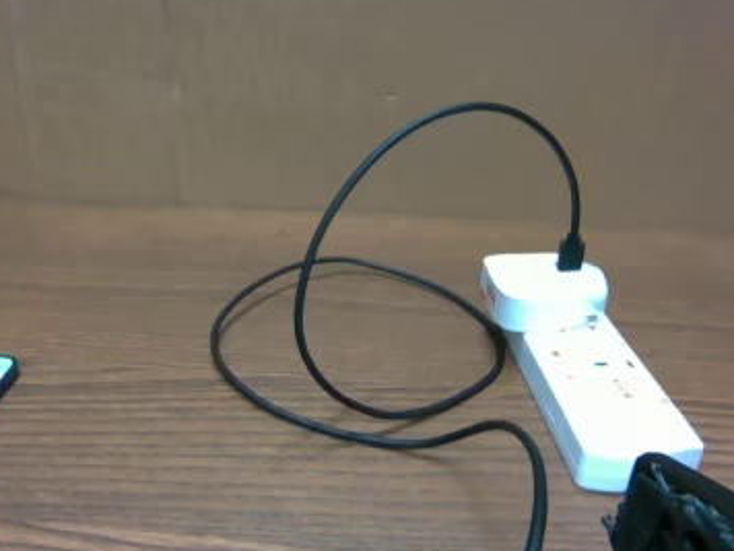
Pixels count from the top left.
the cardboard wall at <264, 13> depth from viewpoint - 542 mm
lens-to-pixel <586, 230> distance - 609 mm
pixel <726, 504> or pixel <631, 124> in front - pixel <726, 504>
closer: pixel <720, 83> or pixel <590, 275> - pixel <590, 275>
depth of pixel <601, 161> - 598 mm
